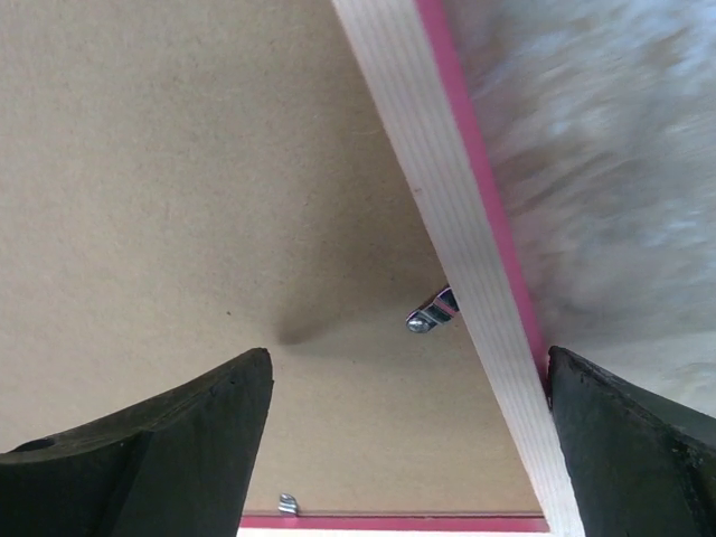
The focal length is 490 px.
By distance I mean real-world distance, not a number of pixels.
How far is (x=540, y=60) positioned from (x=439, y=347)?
8.9 cm

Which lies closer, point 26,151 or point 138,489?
point 138,489

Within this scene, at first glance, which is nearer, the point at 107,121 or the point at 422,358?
the point at 107,121

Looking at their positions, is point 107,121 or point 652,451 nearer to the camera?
point 652,451

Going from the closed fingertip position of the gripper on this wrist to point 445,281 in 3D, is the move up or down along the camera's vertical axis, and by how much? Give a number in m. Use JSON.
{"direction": "up", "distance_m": 0.025}

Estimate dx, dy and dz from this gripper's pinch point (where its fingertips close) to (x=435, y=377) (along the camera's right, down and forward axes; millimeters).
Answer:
(11, 9, 14)

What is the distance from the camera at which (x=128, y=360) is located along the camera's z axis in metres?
0.199

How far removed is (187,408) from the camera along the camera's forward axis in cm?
9.6

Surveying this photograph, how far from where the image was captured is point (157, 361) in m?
0.195

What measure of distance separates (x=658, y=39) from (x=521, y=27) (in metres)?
0.027

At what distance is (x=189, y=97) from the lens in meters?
0.124

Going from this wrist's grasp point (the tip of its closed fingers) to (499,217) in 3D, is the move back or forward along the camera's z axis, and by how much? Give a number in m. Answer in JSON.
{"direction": "back", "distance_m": 0.029}

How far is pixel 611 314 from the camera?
0.132 m

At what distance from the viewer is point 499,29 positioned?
0.316ft

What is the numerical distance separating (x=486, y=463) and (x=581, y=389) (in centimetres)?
8.2

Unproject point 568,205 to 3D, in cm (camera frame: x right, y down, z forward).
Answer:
(5.2, -1.6, 11.6)

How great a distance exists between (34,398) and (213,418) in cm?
17.4

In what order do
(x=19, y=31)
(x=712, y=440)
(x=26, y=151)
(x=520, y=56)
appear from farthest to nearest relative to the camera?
(x=26, y=151) → (x=19, y=31) → (x=520, y=56) → (x=712, y=440)

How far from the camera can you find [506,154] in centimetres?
11.3

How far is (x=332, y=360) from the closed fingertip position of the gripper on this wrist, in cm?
3.3

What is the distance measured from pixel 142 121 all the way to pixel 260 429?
88 millimetres

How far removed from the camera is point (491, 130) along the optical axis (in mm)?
110

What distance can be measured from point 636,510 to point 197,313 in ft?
0.464

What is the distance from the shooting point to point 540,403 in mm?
137

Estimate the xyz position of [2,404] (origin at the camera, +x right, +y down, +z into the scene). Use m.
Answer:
(-0.165, 0.064, 0.245)

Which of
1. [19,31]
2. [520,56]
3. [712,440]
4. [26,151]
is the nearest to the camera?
[712,440]

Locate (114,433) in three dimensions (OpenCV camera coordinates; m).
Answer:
(-0.040, 0.027, 0.084)
